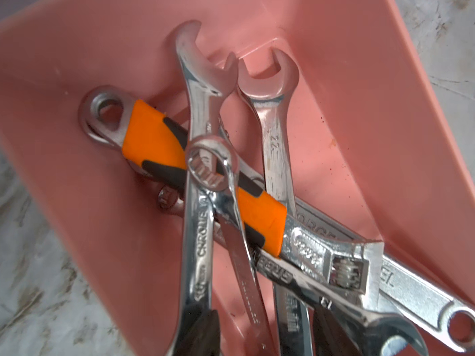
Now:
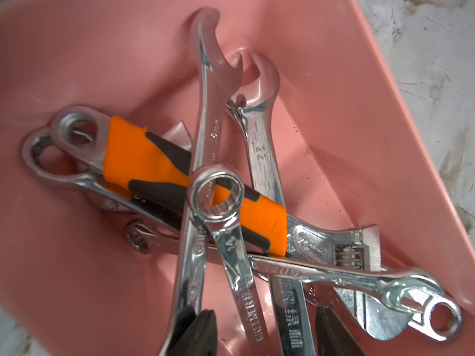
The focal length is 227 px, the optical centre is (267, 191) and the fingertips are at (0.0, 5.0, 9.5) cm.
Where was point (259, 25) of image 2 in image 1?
[291, 14]
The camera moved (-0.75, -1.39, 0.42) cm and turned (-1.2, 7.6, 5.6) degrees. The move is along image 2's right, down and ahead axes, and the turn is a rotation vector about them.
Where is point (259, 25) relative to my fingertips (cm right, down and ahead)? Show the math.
Match in image 1: (291, 14)
Lens distortion: small
Without the rotation = (291, 14) rotated by (1.2, -7.6, -5.6) degrees = (243, 6)
Shift in y = 6 − 25 = -19 px
Pixels from centre = 6 − 191 = -185 px
Depth = (focal length × move down − pixels from centre × move ahead) / shift = (227 × (-1.39) − (-185) × 0.42) / (-19) = (-315.53 − (-77.7)) / (-19) = -237.83 / (-19) = 12.5 cm
Right of the camera ≈ -0.5 cm
Down from the camera ≈ -8.6 cm
From the fingertips = (right, down, depth) − fingertips = (-0.5, -8.6, 12.5) − (0.0, 5.0, 9.5) = (-0.5, -13.6, 3.0) cm
Would closing now pinch that exact spot? no
